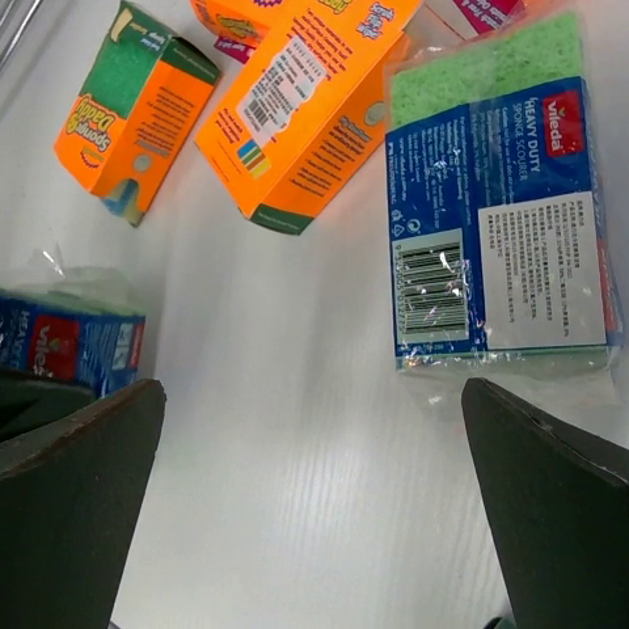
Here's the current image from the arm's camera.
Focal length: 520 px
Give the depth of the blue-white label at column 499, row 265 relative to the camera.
About 175 mm.
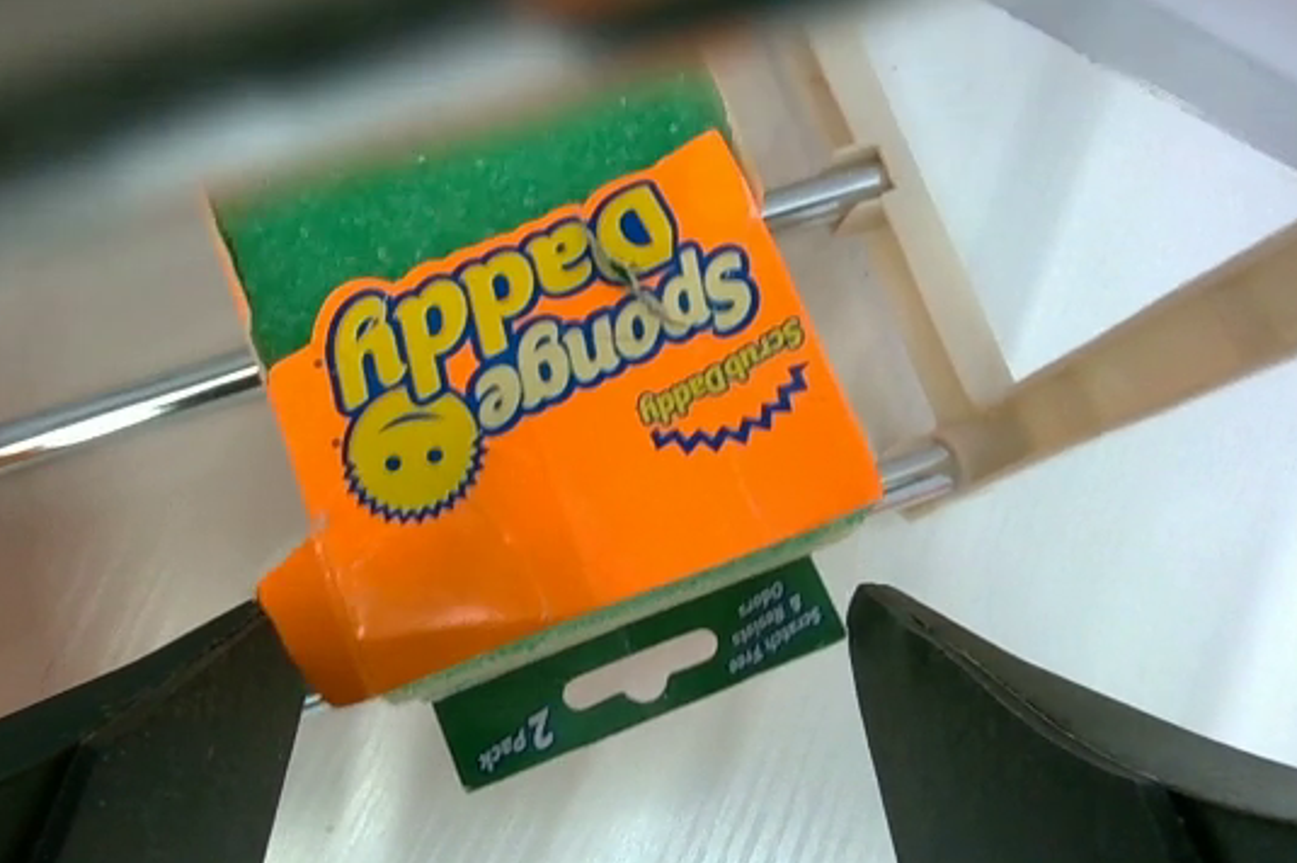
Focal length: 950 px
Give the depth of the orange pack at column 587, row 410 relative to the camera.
About 119 mm.
